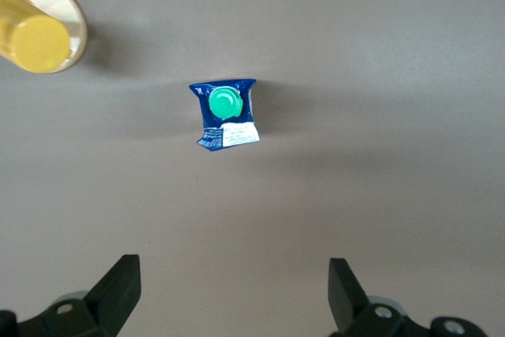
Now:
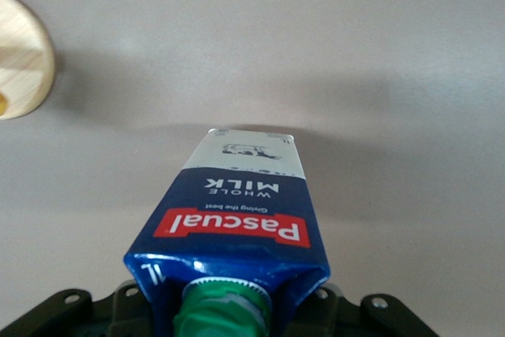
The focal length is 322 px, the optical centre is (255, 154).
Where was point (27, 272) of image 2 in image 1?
[65, 189]
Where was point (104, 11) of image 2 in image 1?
out of view
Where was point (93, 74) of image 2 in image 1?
[115, 39]
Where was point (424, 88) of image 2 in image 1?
[336, 44]
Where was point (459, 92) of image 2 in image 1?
[359, 46]
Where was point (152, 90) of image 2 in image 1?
[157, 50]
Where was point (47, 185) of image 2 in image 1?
[81, 121]
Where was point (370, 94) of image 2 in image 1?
[302, 49]
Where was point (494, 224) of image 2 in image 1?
[388, 135]
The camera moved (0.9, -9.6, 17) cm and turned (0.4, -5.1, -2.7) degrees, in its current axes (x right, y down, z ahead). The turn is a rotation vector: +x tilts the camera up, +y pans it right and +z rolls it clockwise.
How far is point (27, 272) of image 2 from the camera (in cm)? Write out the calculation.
Same point in image 1: (65, 189)
Lens distortion: small
Without the rotation = (65, 189) rotated by (-0.4, 5.1, 2.7) degrees = (100, 182)
Shift in y = 182 - 272 = -90 px
Pixels from centre = 182 - 154 = 28 px
Depth = (focal length * move down - pixels from centre * move ahead) / shift = (322 * (-9.6) - 28 * 17) / (-90) = (-3091.2 - 476) / (-90) = -3567.2 / (-90) = 39.6 cm
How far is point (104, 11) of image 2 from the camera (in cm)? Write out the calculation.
Same point in image 1: out of view, so can't triangulate
Estimated depth: about 32.1 cm
